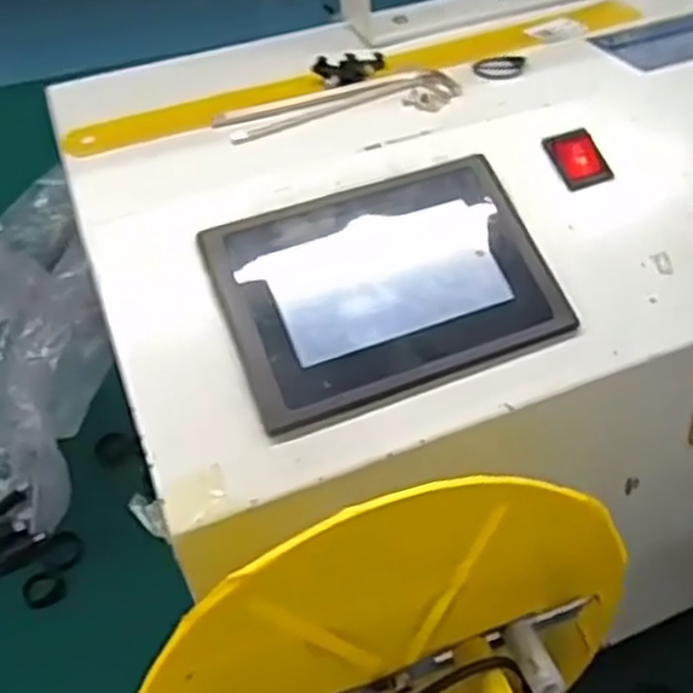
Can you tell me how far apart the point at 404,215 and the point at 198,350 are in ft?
0.353

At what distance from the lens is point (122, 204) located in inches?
15.47

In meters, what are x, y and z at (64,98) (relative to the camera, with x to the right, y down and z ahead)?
(-0.157, -0.139, 0.491)

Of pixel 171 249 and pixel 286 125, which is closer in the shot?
pixel 171 249

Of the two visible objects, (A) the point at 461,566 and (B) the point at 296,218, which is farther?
(B) the point at 296,218

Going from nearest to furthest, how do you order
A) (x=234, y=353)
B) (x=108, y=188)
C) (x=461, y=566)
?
(x=461, y=566) < (x=234, y=353) < (x=108, y=188)

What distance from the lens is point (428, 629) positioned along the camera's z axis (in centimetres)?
33.3

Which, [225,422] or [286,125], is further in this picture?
[286,125]

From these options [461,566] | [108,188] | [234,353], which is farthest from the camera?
[108,188]

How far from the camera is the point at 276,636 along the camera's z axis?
0.999ft

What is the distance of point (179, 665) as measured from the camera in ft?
0.966

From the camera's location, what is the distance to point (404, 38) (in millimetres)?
501

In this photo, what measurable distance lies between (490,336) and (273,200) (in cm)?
11.5

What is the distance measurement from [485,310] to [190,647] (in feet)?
0.567

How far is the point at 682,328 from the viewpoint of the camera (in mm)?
368

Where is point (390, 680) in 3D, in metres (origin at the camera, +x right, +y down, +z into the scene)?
(0.017, 0.128, 0.341)

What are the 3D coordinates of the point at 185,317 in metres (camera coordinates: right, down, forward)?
(-0.066, -0.012, 0.362)

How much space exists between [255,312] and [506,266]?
4.34 inches

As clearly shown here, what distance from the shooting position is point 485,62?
0.461m

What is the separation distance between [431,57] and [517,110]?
0.076 metres

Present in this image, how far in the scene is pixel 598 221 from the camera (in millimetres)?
395

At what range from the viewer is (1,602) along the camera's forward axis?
0.579 meters

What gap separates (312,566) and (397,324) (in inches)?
4.38
